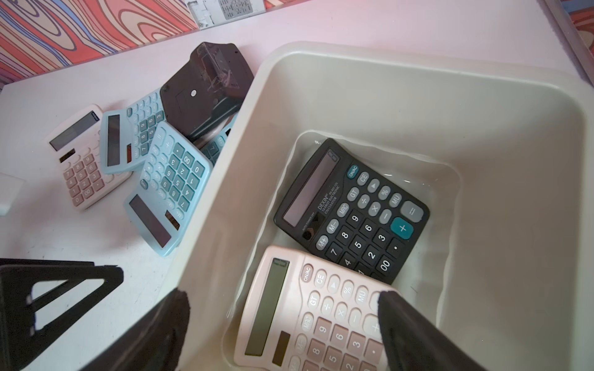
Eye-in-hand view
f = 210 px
(1) If the photo were mistakenly rotated 180 degrees and then flipped left-to-right, which side of centre would the box at 482,160 be on, left or right?
[a] right
[b] left
Solution: [a]
(2) If this image were a map with north pointing up, which of the black calculator at 354,208 or the pink calculator at 307,321 would lie further north?
[a] the pink calculator
[b] the black calculator
Solution: [b]
